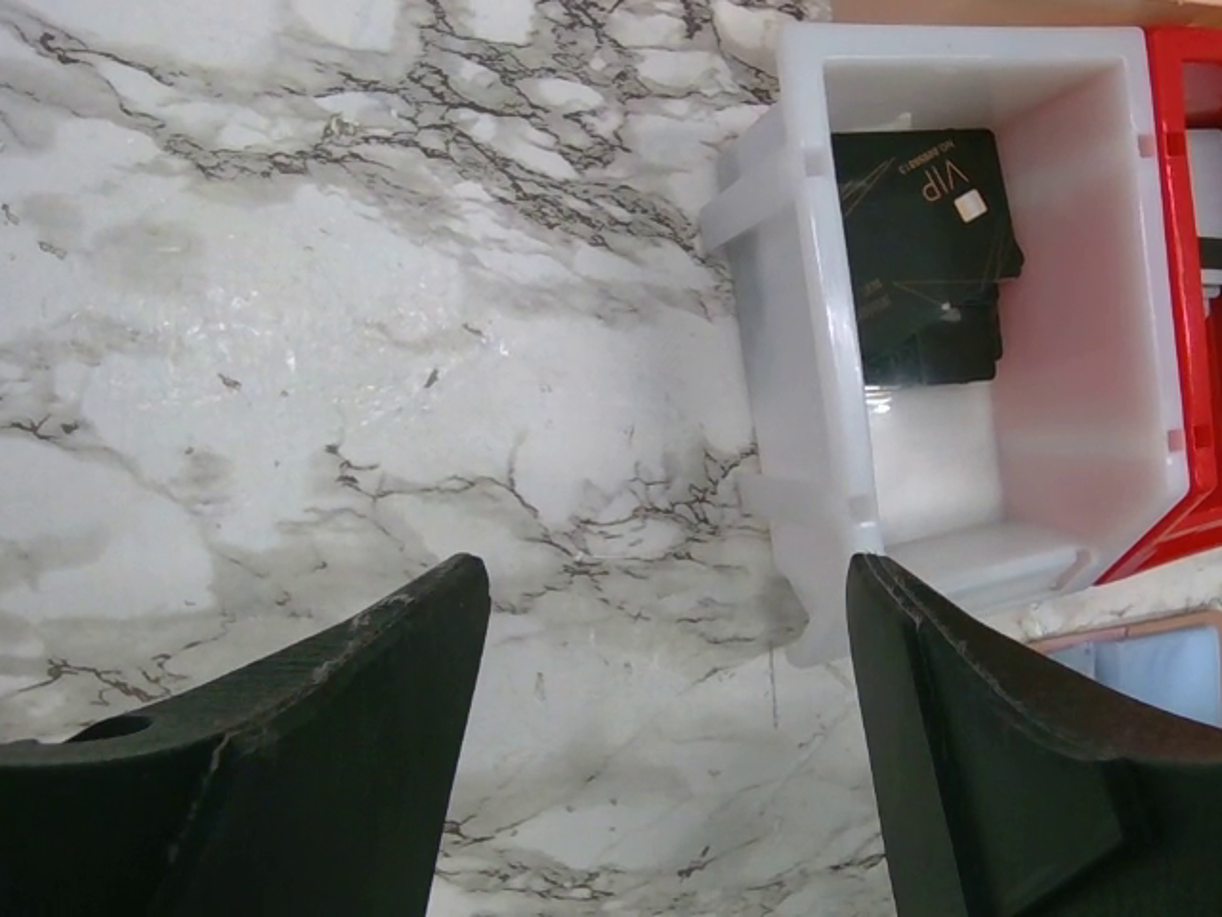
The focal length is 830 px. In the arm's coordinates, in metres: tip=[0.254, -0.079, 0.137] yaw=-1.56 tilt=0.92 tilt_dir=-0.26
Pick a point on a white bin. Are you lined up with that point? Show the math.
White bin: at (1003, 478)
Spot straight below the gripper: (555, 528)
Gap right in the picture ≈ 0.171 m
Gap up in the picture ≈ 0.015 m
Picture right, in the arm's axes = (cos(yaw), sin(yaw)) = (cos(-1.56), sin(-1.56)) = (0.011, -1.000)
Picture up, in the arm's axes = (-sin(yaw), cos(yaw)) = (1.000, 0.011)
Move = gap right × picture right + gap up × picture up = 0.171 × (0.011, -1.000) + 0.015 × (1.000, 0.011) = (0.017, -0.171) m
Target = tip + move = (0.254, -0.079) + (0.017, -0.171) = (0.271, -0.250) m
Distance to move = √(0.017² + (-0.171)²) = 0.172 m
Lined up (within 0.02 m)? 0.172 ≥ 0.02, so no
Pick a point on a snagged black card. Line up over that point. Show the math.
Snagged black card: at (930, 237)
Spot straight below the gripper: (555, 528)
Gap right in the picture ≈ 0.120 m
Gap up in the picture ≈ 0.097 m
Picture right, in the arm's axes = (cos(yaw), sin(yaw)) = (cos(-1.56), sin(-1.56)) = (0.011, -1.000)
Picture up, in the arm's axes = (-sin(yaw), cos(yaw)) = (1.000, 0.011)
Move = gap right × picture right + gap up × picture up = 0.120 × (0.011, -1.000) + 0.097 × (1.000, 0.011) = (0.098, -0.119) m
Target = tip + move = (0.254, -0.079) + (0.098, -0.119) = (0.352, -0.198) m
Distance to move = √(0.098² + (-0.119)²) = 0.154 m
Already lined up (within 0.02 m)? 0.154 ≥ 0.02, so no
